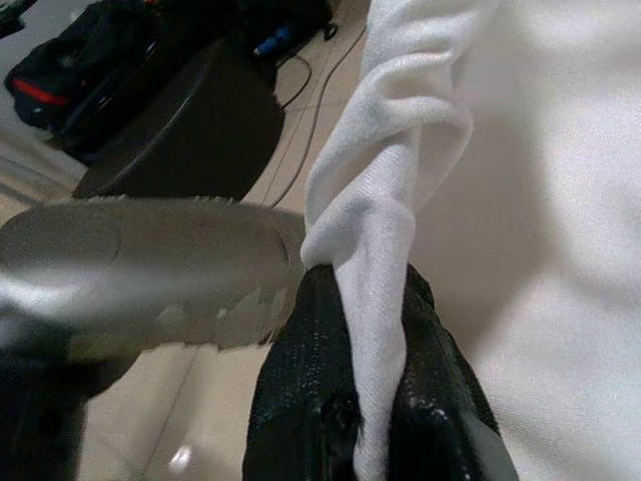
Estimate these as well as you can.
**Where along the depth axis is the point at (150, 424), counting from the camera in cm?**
The camera is separated from the point at (150, 424) by 95.6 cm.

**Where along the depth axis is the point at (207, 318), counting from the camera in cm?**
The camera is separated from the point at (207, 318) by 22.9 cm.

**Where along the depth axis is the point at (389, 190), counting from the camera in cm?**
The camera is separated from the point at (389, 190) by 6.5 cm.

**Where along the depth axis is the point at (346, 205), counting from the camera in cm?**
The camera is separated from the point at (346, 205) by 6.9 cm.

